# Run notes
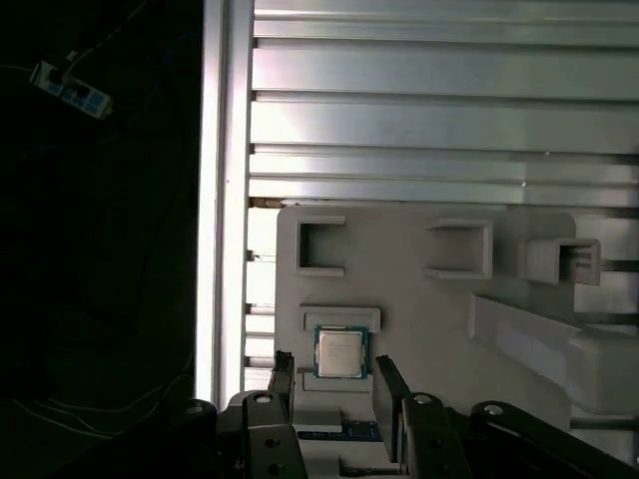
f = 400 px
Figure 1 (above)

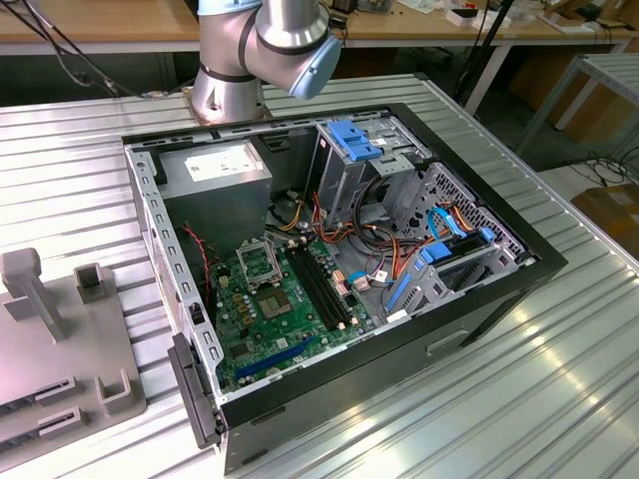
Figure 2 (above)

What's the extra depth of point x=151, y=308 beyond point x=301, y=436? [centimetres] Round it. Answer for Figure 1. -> 88
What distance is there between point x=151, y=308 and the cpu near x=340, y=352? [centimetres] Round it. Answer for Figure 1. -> 101
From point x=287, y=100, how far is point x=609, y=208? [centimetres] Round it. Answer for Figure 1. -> 25
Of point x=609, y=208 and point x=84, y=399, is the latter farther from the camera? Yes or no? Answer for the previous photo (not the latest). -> Yes
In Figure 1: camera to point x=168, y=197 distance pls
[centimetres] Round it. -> 115
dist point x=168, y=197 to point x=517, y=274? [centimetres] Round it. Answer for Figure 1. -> 105
